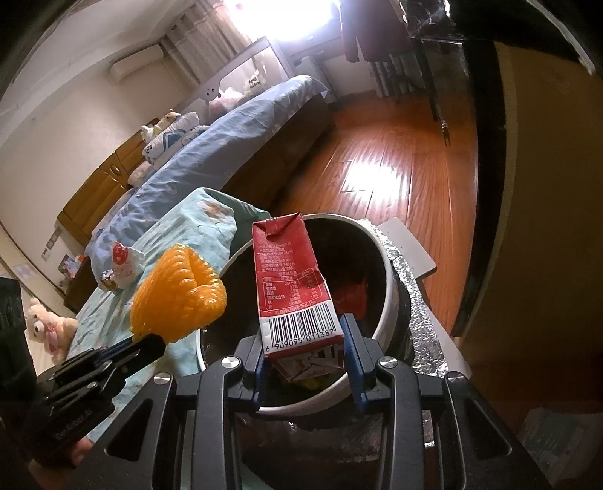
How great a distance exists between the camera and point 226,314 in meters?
0.26

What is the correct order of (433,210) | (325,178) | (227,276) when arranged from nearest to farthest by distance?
(227,276) → (433,210) → (325,178)

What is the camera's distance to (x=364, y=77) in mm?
1782

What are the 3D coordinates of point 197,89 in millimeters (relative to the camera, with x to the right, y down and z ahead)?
(-1129, -1763, 1739)

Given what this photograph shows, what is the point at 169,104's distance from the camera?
7.539 ft

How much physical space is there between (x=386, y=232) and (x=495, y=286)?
1.160 ft

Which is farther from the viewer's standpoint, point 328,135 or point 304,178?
point 328,135

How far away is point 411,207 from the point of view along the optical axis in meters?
0.80

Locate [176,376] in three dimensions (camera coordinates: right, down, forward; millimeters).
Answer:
(-109, 99, 156)

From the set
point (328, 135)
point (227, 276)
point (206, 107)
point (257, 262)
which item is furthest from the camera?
point (206, 107)

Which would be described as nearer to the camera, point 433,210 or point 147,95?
point 433,210

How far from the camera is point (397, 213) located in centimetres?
81.4

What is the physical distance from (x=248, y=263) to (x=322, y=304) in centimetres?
19.7

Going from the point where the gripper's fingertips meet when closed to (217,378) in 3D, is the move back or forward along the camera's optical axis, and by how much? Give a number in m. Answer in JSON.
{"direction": "back", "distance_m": 0.062}

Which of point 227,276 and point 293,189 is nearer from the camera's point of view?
point 227,276

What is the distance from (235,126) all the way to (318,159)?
608 mm

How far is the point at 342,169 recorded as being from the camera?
46.62 inches

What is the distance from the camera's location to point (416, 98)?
1492mm

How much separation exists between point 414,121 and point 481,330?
1487 mm

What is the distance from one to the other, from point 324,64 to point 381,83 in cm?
67.3

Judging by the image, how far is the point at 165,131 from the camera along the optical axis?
4.803 ft

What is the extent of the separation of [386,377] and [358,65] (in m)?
2.60

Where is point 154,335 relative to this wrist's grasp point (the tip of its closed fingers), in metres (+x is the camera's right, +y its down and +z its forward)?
(-0.109, 0.018, 0.004)

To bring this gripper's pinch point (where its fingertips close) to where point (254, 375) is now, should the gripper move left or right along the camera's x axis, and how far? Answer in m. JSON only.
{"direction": "left", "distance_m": 0.019}

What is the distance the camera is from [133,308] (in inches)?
5.54

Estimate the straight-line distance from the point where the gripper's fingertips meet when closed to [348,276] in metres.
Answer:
0.14

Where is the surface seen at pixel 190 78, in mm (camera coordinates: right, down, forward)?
(-1639, -2560, 2244)
